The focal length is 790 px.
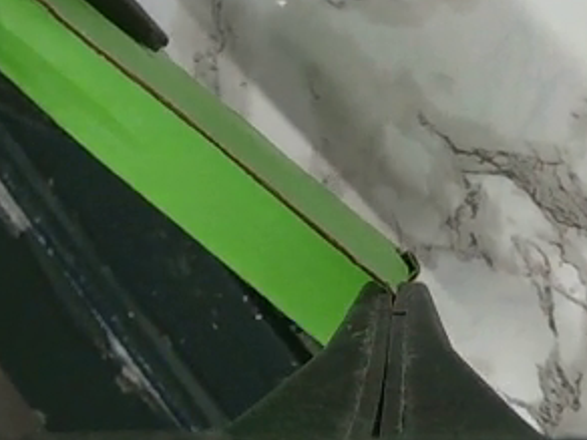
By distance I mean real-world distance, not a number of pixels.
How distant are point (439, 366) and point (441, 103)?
168 millimetres

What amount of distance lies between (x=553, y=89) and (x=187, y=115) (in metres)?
0.127

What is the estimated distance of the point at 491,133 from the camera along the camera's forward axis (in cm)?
24.8

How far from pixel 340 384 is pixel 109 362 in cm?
26.3

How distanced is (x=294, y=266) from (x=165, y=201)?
0.029 meters

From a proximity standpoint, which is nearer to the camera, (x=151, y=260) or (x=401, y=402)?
(x=401, y=402)

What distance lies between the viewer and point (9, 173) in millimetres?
358

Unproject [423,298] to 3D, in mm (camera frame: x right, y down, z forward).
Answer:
(22, 13, 134)

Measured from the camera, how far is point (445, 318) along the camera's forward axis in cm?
26.6

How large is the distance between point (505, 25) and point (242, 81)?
10.0cm

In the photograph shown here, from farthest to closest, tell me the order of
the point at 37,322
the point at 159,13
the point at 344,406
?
the point at 37,322 → the point at 159,13 → the point at 344,406

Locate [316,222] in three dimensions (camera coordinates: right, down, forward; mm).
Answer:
(5, 0, 155)

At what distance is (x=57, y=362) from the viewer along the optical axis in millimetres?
359

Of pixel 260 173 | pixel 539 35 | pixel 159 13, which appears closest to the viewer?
pixel 260 173

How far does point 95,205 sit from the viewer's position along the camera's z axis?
339 mm

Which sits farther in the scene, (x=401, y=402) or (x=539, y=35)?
(x=539, y=35)

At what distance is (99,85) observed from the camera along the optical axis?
0.546ft

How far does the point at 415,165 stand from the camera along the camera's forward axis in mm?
263

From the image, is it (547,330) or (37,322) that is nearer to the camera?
(547,330)

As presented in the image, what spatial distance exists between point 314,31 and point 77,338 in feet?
0.552

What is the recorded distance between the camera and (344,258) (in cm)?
15.3

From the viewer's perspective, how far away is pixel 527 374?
25.4 cm

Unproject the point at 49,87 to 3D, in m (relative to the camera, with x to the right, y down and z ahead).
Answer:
(-0.049, -0.027, 0.170)
